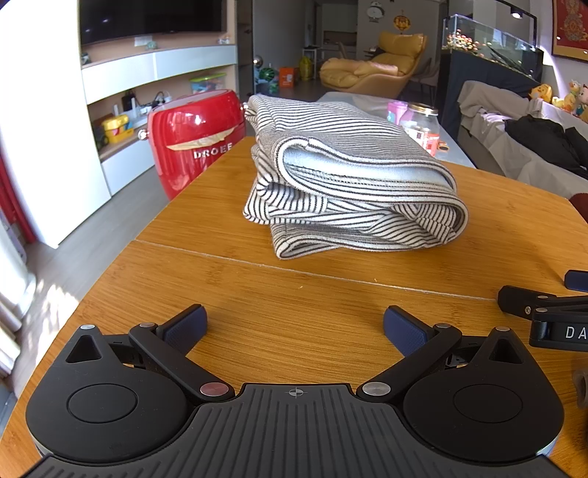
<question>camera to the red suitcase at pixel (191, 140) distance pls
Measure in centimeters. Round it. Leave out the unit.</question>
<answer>56</answer>
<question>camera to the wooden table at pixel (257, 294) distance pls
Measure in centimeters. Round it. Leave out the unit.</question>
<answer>17</answer>
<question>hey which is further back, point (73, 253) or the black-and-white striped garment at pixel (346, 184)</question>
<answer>point (73, 253)</answer>
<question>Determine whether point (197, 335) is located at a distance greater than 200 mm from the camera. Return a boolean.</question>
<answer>false</answer>
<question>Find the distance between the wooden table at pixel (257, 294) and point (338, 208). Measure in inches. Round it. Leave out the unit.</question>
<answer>3</answer>
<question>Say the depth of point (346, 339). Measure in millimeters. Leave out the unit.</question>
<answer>144</answer>
